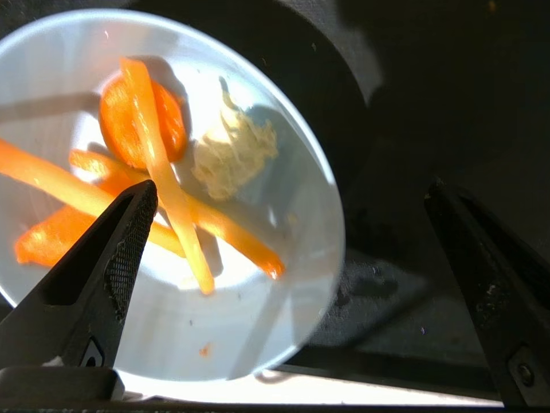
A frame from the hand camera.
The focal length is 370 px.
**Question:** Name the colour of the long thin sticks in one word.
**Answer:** Orange

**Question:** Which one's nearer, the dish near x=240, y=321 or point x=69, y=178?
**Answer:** point x=69, y=178

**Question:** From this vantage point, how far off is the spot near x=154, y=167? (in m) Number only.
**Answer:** 0.127

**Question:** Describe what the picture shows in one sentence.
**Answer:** A pale bowl holding orange sticks, rounded orange pieces and a crumpled pale yellow piece sits on a dark surface, with two black gripper fingers in view.

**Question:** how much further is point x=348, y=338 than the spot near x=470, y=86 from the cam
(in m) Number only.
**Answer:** 0.049

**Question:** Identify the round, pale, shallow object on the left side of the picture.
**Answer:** It is a bowl with some pieces of food in it.

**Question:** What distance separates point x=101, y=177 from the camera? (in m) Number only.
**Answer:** 0.131

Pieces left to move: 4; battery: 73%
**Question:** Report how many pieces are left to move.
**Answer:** 4 pieces

